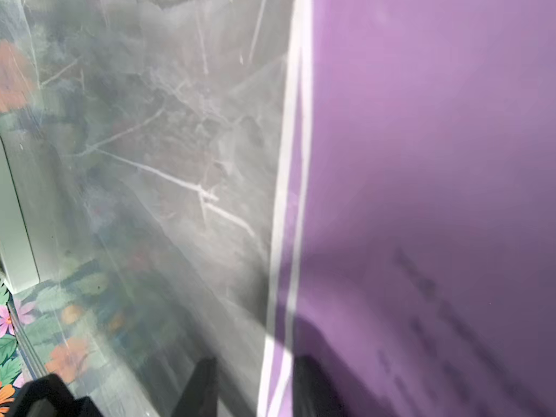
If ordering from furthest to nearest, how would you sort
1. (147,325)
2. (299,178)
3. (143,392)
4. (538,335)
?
1. (143,392)
2. (147,325)
3. (299,178)
4. (538,335)

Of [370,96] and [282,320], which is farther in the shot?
[282,320]

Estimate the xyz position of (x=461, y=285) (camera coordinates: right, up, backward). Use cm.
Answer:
(3.2, -1.2, -6.8)

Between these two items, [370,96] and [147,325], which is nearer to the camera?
[370,96]

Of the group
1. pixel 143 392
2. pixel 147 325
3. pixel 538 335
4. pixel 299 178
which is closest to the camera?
pixel 538 335

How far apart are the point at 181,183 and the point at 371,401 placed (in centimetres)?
7.7

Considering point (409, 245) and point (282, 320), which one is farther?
point (282, 320)

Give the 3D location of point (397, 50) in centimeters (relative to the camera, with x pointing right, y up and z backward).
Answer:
(2.0, 2.6, -6.2)

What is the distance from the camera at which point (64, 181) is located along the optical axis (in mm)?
201

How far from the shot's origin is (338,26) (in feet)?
0.220

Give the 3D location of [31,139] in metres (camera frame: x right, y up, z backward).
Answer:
(-0.169, 0.044, -0.228)

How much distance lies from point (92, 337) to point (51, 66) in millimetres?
169

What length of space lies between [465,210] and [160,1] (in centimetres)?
9.4

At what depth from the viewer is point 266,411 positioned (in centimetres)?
12.1

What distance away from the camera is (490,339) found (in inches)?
2.68

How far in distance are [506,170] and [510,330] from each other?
0.083ft

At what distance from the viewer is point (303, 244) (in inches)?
3.54

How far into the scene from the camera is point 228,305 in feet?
0.392

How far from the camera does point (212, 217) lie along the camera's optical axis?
0.112 m

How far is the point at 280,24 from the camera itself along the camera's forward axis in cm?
7.5

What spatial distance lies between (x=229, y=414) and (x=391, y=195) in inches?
4.19

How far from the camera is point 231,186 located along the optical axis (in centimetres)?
10.2

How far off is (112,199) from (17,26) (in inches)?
4.91
